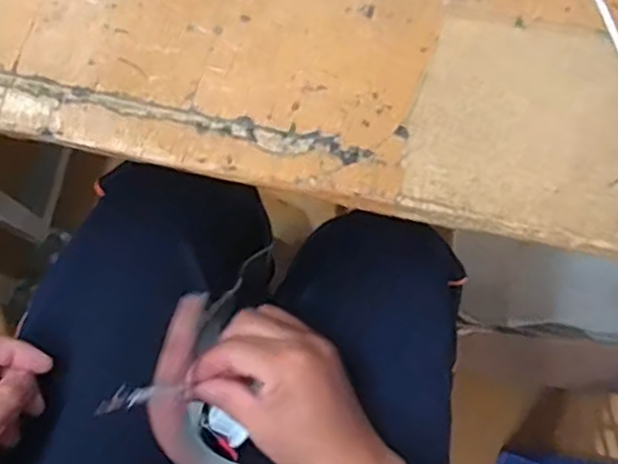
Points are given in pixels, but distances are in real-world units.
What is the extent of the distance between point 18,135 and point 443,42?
201mm

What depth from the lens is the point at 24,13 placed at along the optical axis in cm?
29.8

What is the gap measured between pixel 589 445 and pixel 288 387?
0.827 meters

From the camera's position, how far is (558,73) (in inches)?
12.36

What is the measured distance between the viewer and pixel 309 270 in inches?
18.90

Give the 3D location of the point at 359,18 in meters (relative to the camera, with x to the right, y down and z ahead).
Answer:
(0.023, -0.101, 0.317)

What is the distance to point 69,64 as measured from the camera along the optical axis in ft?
0.971

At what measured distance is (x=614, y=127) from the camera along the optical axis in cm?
30.9

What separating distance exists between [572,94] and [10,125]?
0.843 ft

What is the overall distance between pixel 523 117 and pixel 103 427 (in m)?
0.290

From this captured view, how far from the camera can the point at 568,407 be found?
1.026m

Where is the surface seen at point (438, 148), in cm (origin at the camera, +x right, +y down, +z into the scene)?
(5.8, -3.8, 30.6)

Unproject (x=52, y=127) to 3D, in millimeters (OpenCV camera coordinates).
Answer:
(-117, -47, 293)

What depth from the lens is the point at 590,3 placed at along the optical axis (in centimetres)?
32.0

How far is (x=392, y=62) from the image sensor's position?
12.32 inches

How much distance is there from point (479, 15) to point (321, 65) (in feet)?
0.260

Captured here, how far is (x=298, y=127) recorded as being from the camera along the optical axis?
0.302 metres
